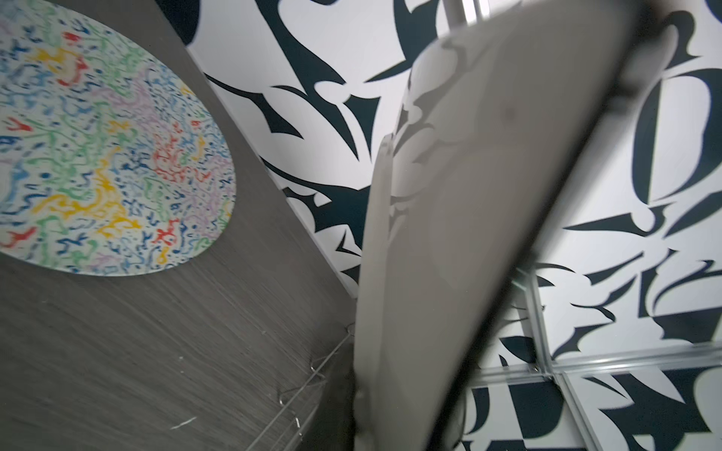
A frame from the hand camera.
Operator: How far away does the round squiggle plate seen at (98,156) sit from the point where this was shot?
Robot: 24.1 centimeters
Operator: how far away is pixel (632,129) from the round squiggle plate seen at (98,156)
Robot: 70.5 centimeters
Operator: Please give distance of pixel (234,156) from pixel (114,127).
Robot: 15.3 centimeters
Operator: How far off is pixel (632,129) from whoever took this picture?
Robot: 40.5 centimeters
